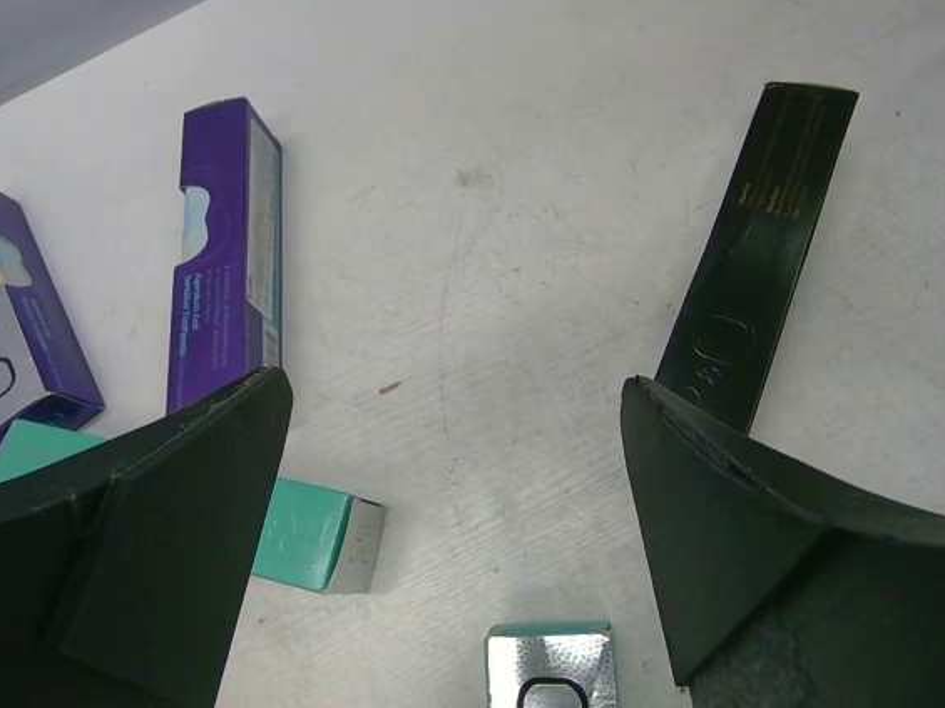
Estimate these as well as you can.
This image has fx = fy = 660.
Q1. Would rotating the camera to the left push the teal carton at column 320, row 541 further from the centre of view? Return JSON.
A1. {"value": "no"}

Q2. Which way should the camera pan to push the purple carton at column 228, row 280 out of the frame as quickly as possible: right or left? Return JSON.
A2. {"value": "right"}

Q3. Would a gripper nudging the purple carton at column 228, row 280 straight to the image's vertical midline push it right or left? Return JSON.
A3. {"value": "right"}

